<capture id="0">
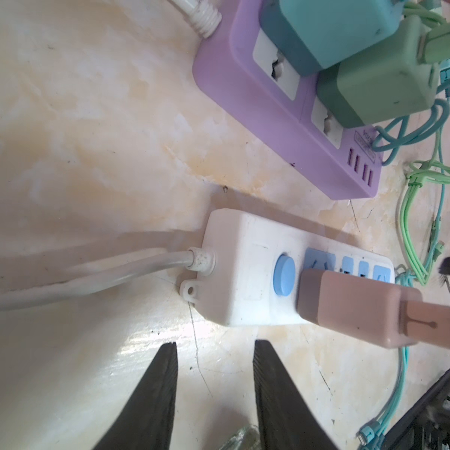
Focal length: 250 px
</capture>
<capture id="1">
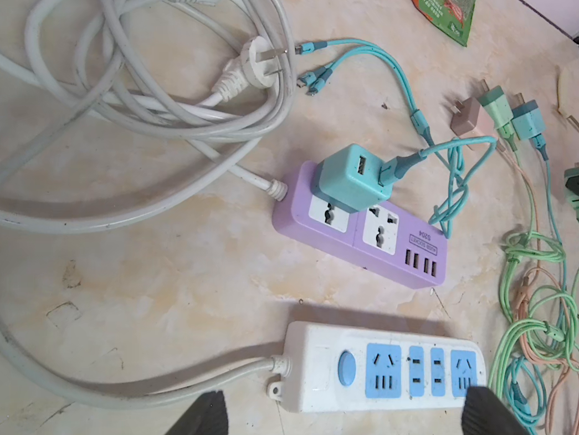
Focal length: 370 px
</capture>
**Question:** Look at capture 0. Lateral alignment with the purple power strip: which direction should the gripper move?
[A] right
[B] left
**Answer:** A

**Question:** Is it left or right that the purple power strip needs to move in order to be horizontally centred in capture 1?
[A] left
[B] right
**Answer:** A

